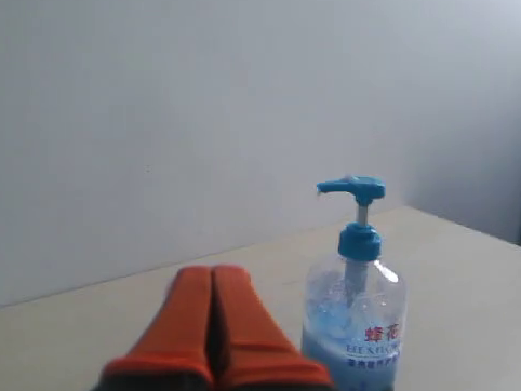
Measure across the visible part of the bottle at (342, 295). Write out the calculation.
True size ≈ 8.2 cm
Opposite edges: (306, 292), (404, 302)
Size in pixels = √((404 - 306)² + (302 - 292)²) = 99 px
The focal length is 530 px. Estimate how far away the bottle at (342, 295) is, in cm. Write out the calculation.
Depth = focal length · true size / size in pixels = 530 · 8.2 / 99 = 43.9 cm
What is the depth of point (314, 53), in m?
0.92
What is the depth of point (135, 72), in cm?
74.8
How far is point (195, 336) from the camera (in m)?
0.09
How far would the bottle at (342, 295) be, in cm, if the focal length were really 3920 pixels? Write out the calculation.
Depth = focal length · true size / size in pixels = 3920 · 8.2 / 99 = 324.7 cm
